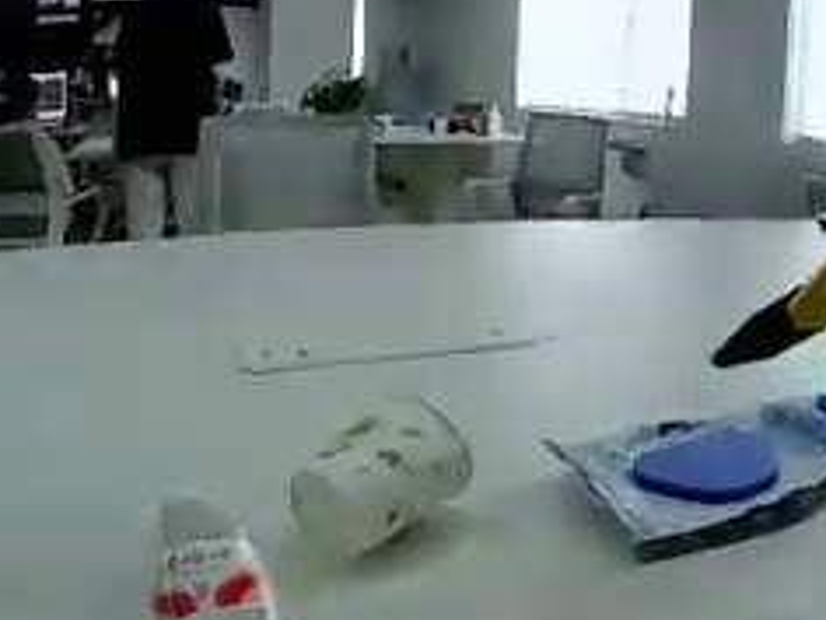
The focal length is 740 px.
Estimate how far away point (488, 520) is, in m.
0.411
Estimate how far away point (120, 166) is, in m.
2.765
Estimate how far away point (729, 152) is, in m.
3.112
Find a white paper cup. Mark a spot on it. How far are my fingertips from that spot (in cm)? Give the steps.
Where the fingertips would meet: at (428, 612), depth ≈ 12.4 cm
White paper cup: at (400, 460), depth ≈ 37.1 cm
Ahead = object depth - fingertip depth = 37.1 - 12.4 = 24.7 cm
Right of the fingertips ≈ -1.9 cm
Down from the fingertips ≈ 1.7 cm
Distance = √(ahead² + right² + down²) = √(24.7² + (-1.9)² + 1.7²) = 24.8 cm
